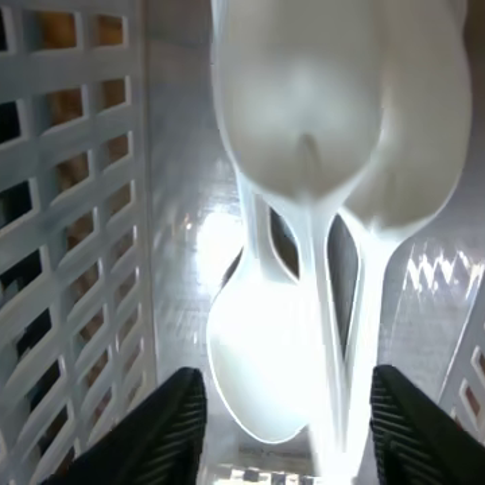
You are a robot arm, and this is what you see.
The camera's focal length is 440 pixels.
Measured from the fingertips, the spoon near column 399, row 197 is 57 mm away.
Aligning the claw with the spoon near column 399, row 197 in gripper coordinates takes 30 mm to the right and 35 mm up.
